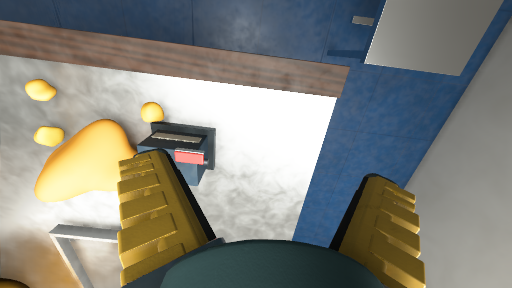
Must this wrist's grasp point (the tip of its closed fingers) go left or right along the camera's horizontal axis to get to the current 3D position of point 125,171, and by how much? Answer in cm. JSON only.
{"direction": "left", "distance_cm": 6.5}

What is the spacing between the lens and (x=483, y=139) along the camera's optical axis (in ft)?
3.57

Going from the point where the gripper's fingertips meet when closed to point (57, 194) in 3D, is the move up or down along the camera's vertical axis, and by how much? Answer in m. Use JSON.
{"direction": "down", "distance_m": 0.108}

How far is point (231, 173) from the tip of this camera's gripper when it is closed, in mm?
543

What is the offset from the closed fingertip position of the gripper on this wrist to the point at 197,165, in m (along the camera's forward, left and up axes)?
(0.367, 0.158, -0.033)

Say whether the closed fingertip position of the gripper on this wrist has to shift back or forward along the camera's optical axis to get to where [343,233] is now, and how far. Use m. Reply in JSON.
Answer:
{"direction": "back", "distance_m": 0.045}

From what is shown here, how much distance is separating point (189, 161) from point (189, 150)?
28mm

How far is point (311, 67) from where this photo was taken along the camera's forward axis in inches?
18.28

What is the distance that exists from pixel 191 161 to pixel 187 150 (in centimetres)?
2.9

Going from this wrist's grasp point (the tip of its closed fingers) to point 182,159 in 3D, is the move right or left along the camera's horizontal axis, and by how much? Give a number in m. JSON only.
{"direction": "left", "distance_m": 0.186}

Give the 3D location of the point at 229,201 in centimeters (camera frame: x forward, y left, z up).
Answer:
(70.5, 10.1, -21.9)

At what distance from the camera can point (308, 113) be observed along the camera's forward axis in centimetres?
53.9

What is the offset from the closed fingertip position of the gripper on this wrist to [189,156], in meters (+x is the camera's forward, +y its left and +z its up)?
(0.334, 0.167, -0.007)

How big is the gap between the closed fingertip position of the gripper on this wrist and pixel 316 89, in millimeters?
436

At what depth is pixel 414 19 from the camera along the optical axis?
64.2cm

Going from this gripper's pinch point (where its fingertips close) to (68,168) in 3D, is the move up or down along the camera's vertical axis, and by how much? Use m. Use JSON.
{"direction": "down", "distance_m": 0.039}

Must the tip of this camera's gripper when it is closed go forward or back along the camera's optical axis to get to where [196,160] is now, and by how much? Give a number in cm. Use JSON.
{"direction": "forward", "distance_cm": 33.9}

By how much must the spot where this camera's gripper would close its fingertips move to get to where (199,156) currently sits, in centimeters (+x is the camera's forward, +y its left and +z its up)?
(33.3, 14.3, -0.7)

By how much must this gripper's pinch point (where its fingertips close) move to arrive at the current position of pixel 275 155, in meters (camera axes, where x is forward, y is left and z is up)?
(0.491, -0.058, -0.014)

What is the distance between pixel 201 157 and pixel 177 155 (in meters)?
0.06
